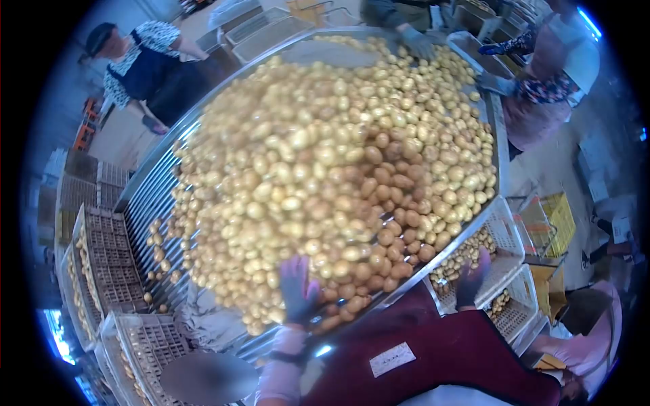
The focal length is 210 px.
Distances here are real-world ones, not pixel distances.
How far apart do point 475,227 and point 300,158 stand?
1.598 ft

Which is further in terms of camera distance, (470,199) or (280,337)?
(470,199)

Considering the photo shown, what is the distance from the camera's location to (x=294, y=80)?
53.9cm

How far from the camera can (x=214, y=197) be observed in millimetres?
511

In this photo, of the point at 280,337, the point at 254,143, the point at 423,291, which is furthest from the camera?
the point at 423,291

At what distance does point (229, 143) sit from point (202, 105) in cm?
38.6

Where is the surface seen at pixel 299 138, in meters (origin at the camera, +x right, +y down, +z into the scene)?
(-0.084, -0.156, 0.443)

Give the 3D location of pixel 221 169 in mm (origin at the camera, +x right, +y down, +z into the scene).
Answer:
(-319, -106, 506)

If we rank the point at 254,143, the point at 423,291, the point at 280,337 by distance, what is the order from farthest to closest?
the point at 423,291 → the point at 254,143 → the point at 280,337

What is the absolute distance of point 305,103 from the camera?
526 millimetres

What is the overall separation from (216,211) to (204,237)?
0.10 meters

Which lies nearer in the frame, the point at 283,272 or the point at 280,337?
the point at 280,337

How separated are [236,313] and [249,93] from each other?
633mm

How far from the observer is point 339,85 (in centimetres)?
54.7

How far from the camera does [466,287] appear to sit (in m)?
0.41

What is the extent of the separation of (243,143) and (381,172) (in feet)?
1.14

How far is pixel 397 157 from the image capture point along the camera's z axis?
0.51 meters

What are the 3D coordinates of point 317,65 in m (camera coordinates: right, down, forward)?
(-0.064, -0.484, 0.586)

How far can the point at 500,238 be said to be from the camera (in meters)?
0.79

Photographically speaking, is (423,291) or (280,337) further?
(423,291)

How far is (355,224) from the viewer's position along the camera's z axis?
18.39 inches

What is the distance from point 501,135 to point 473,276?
473 mm

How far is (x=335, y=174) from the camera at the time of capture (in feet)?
1.45
